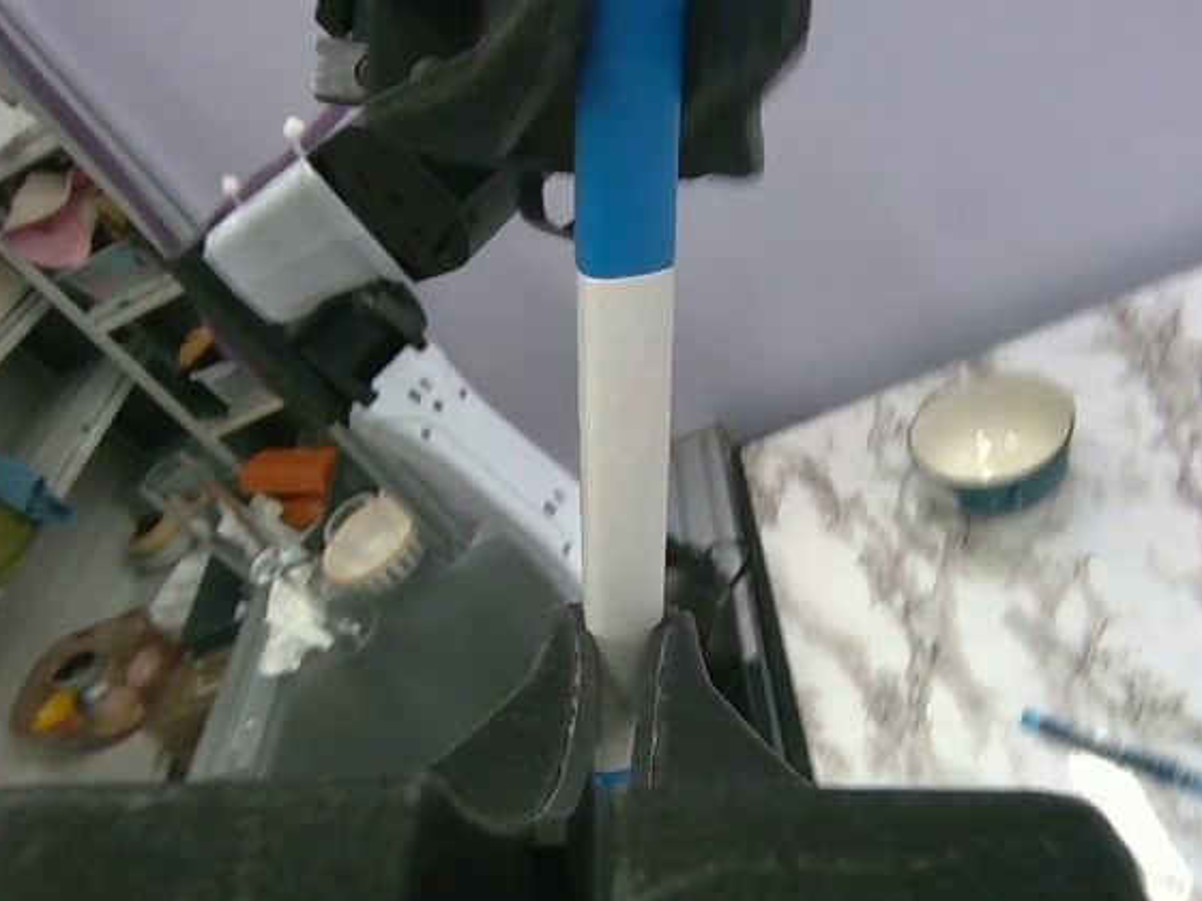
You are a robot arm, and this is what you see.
The distance between the camera and the teal bowl comes out to 625 millimeters.
The physical width of the teal bowl comes out to 111 millimeters.
